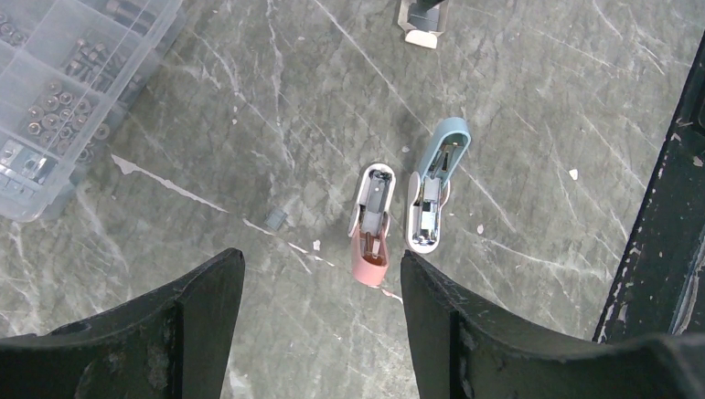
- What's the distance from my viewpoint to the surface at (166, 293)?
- It's roughly 0.097 m from the lens.
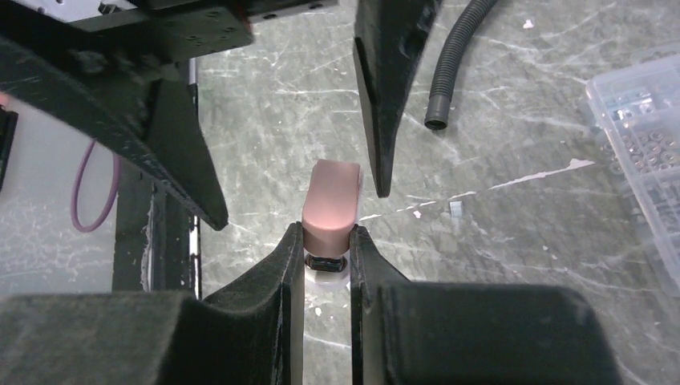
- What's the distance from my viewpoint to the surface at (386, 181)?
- It's roughly 0.153 m from the lens.
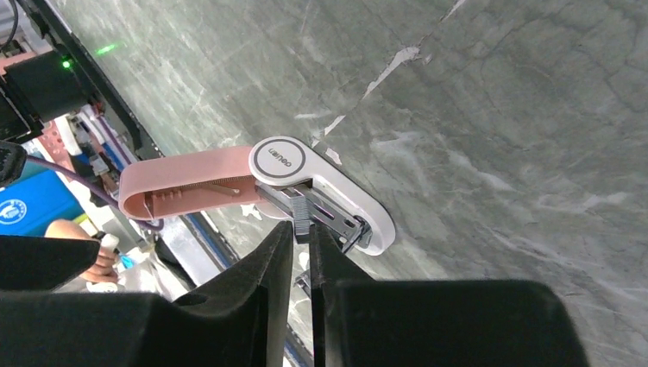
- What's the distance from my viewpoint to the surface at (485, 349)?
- It's roughly 0.030 m from the lens.
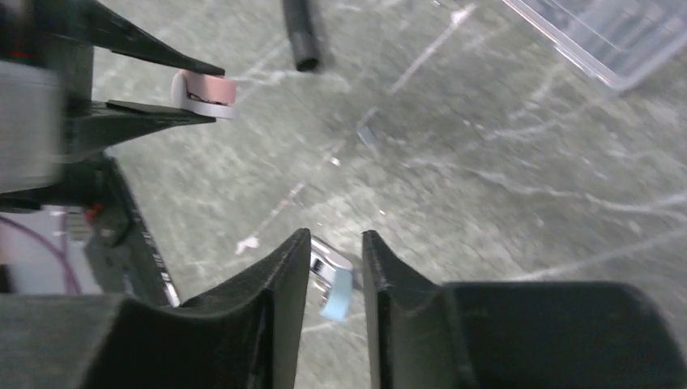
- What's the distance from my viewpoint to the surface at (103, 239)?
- It's roughly 0.482 m from the lens.
